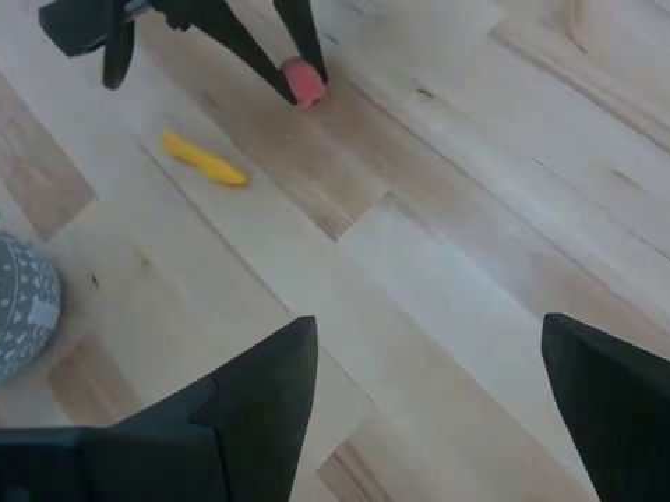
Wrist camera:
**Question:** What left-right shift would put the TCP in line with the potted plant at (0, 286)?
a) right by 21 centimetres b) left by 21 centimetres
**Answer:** b

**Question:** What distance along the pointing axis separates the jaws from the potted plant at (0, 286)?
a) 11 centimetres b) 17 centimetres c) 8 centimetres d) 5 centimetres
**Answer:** a

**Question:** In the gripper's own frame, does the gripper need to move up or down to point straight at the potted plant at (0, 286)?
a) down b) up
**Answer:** a

